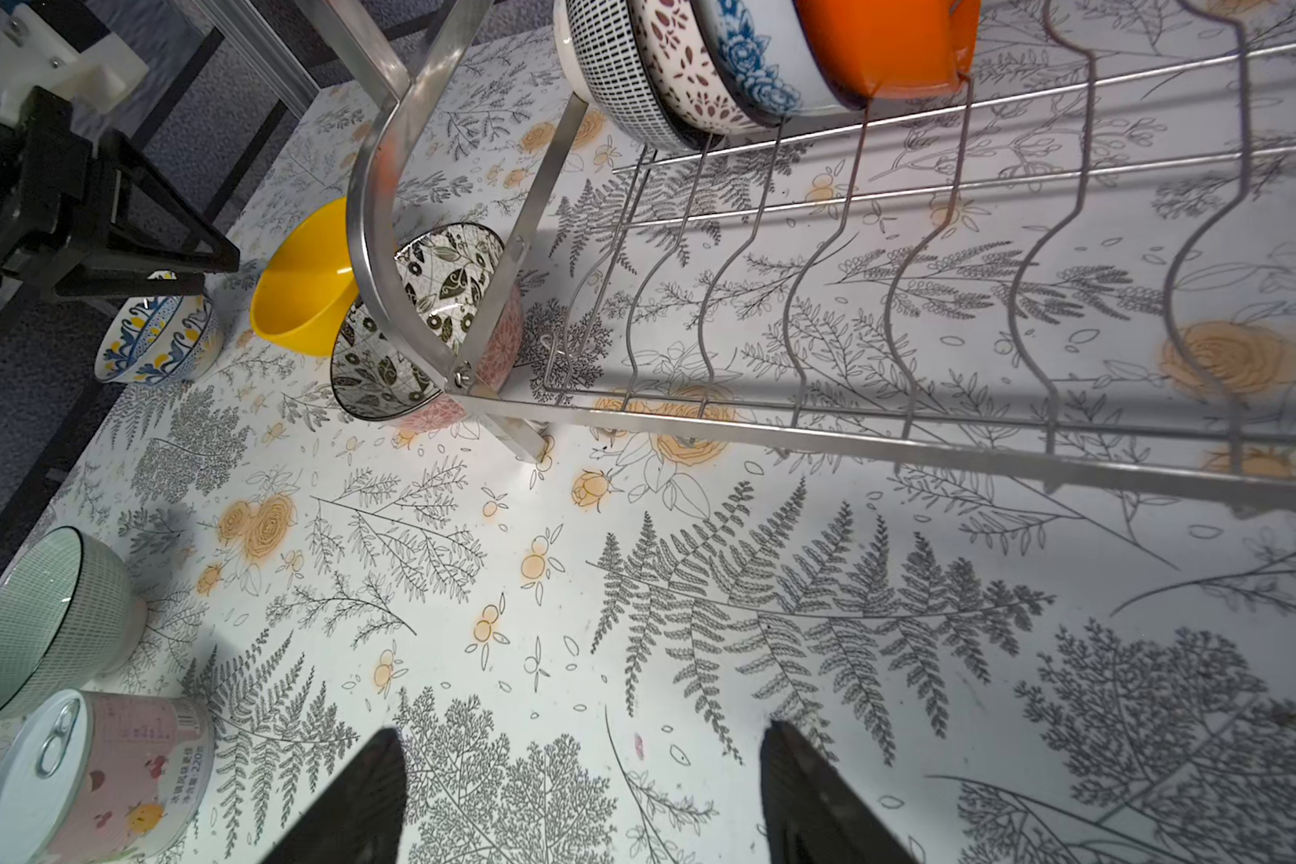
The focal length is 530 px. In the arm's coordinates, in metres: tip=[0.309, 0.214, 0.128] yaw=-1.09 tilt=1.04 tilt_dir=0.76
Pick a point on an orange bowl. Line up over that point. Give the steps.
Orange bowl: pixel (886, 33)
Going straight down, the gripper lands at: (721, 765)
Gap right in the picture ≈ 0.099 m
Gap up in the picture ≈ 0.196 m
Picture right, in the arm's axes = (cos(yaw), sin(yaw)) = (cos(-1.09), sin(-1.09)) = (0.462, -0.887)
Picture up, in the arm's axes = (-sin(yaw), cos(yaw)) = (0.887, 0.462)
Move = gap right * picture right + gap up * picture up = 0.099 * (0.462, -0.887) + 0.196 * (0.887, 0.462) = (0.220, 0.003) m
New position = tip + move = (0.309, 0.214) + (0.220, 0.003) = (0.529, 0.217) m
Length of the move = sqrt(0.220^2 + 0.003^2) = 0.220 m
Lined up already (within 0.02 m)? 0.220 >= 0.02, so no
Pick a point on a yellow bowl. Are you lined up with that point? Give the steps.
Yellow bowl: pixel (306, 288)
Going straight down, the gripper lands at: (721, 765)
Gap right in the picture ≈ -0.262 m
Gap up in the picture ≈ 0.290 m
Picture right, in the arm's axes = (cos(yaw), sin(yaw)) = (cos(-1.09), sin(-1.09)) = (0.462, -0.887)
Picture up, in the arm's axes = (-sin(yaw), cos(yaw)) = (0.887, 0.462)
Move = gap right * picture right + gap up * picture up = -0.262 * (0.462, -0.887) + 0.290 * (0.887, 0.462) = (0.136, 0.366) m
New position = tip + move = (0.309, 0.214) + (0.136, 0.366) = (0.445, 0.580) m
Length of the move = sqrt(0.136^2 + 0.366^2) = 0.390 m
Lined up (within 0.02 m)? 0.390 >= 0.02, so no
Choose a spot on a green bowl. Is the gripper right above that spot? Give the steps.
Green bowl: pixel (65, 618)
Going straight down, the gripper lands at: (721, 765)
Gap right in the picture ≈ -0.359 m
Gap up in the picture ≈ 0.069 m
Picture right, in the arm's axes = (cos(yaw), sin(yaw)) = (cos(-1.09), sin(-1.09)) = (0.462, -0.887)
Picture up, in the arm's axes = (-sin(yaw), cos(yaw)) = (0.887, 0.462)
Move = gap right * picture right + gap up * picture up = -0.359 * (0.462, -0.887) + 0.069 * (0.887, 0.462) = (-0.105, 0.350) m
New position = tip + move = (0.309, 0.214) + (-0.105, 0.350) = (0.204, 0.564) m
Length of the move = sqrt((-0.105)^2 + 0.350^2) = 0.365 m
Lined up (within 0.02 m)? 0.365 >= 0.02, so no
